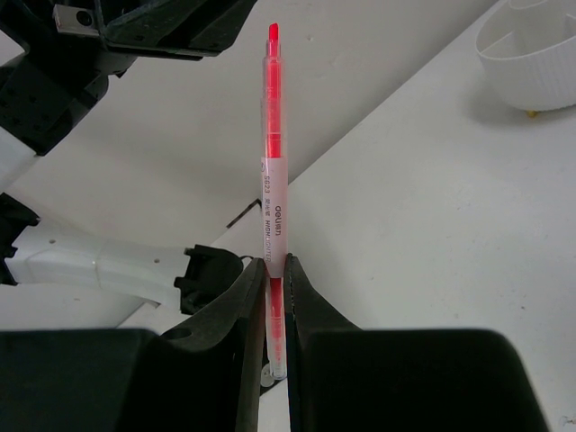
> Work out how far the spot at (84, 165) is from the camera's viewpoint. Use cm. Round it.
63cm.
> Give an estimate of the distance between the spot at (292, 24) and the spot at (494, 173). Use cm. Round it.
40cm.
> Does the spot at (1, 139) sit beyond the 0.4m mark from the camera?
No.
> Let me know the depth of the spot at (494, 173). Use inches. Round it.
16in.
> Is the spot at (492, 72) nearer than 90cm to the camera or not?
Yes.
